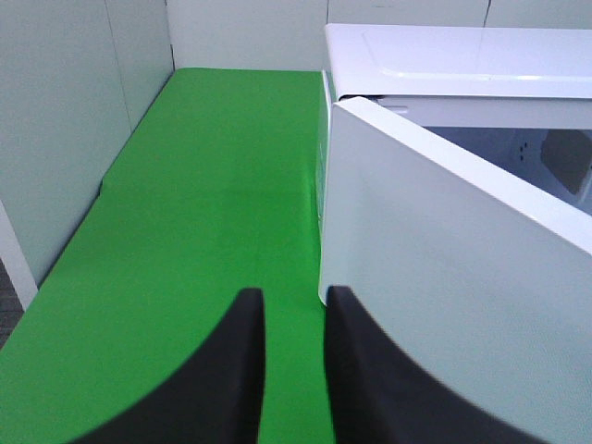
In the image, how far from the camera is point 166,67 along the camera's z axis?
1.174 metres

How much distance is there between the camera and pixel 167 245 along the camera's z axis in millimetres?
645

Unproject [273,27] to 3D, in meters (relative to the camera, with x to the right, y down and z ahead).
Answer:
(-0.054, -0.449, 1.179)

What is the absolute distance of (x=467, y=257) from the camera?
308 mm

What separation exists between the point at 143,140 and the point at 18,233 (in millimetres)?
394

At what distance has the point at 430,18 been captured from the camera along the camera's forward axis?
43.44 inches

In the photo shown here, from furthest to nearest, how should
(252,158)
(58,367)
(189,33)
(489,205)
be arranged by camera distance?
1. (189,33)
2. (252,158)
3. (58,367)
4. (489,205)

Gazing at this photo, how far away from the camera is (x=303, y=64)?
123.0 centimetres

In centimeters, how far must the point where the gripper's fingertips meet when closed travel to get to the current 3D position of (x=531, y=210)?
19.7

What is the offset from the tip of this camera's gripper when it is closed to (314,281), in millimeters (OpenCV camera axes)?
(25, 70, 462)

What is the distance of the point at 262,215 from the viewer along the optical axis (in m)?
0.704

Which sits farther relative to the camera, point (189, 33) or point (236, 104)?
point (189, 33)

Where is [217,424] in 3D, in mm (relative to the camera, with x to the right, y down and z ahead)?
(-10, 30, 63)

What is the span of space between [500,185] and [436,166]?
1.67 inches

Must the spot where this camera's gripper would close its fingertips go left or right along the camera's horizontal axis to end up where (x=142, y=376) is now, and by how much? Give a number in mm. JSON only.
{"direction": "left", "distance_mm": 153}

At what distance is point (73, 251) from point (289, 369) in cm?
35.8

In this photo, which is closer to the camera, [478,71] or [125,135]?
[478,71]

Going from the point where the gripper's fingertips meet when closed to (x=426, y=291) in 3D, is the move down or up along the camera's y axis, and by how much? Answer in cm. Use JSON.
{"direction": "down", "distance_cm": 3.8}

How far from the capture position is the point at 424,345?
37.8 centimetres

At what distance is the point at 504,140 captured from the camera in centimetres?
61.4

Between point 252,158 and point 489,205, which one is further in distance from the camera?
point 252,158

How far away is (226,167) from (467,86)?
0.509 meters

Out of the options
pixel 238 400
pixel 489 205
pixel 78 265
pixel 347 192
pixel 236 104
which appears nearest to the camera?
pixel 238 400

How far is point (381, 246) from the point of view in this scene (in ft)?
1.304

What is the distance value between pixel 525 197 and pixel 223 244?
0.448 metres

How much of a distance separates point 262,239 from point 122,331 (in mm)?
222

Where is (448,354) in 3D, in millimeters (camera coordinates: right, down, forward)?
(118, 117, 353)
